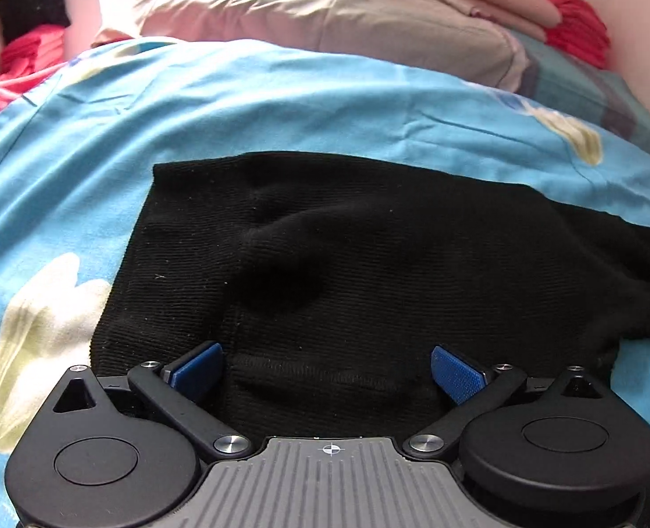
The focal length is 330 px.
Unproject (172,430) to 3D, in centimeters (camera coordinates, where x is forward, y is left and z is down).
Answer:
(6.3, 3.5, 3.8)

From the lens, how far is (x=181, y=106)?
0.743 feet

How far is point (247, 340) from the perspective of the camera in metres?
0.144

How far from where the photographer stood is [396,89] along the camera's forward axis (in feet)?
0.877

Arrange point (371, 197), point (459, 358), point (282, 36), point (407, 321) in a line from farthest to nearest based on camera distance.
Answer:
point (282, 36), point (371, 197), point (407, 321), point (459, 358)

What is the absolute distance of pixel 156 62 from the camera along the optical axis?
0.926 ft

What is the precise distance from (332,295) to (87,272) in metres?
0.142

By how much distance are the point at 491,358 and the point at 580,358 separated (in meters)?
0.059

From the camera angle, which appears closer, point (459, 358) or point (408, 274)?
point (459, 358)

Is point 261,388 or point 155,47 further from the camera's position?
point 155,47

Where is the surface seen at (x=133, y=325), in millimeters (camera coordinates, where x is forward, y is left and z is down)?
(134, 89, 28)

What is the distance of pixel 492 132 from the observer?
0.259 metres

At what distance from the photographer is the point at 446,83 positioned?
297mm

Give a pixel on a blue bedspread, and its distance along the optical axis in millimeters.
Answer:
(272, 108), 232 millimeters

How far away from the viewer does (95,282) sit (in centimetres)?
15.3

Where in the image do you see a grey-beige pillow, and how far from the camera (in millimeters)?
(338, 19), 580 millimeters

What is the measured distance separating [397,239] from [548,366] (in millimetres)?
109

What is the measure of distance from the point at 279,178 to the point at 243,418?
0.445ft

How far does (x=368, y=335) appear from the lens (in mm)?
152
